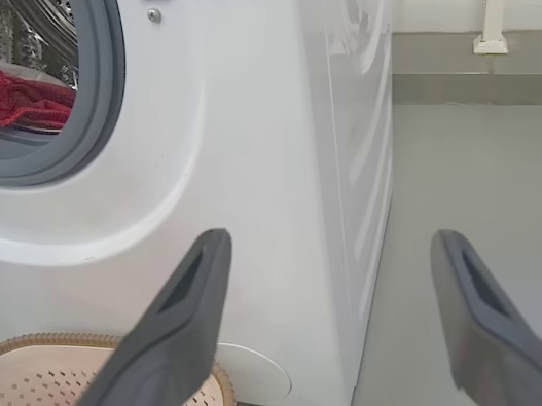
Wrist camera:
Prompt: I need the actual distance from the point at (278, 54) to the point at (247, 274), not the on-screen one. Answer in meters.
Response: 0.188 m

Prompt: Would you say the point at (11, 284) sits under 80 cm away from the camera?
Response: Yep

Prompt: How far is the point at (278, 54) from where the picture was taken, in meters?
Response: 0.273 m

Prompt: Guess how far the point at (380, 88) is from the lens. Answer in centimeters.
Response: 54.5 cm

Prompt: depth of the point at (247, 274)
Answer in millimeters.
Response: 401 mm

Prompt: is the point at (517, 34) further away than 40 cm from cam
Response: Yep

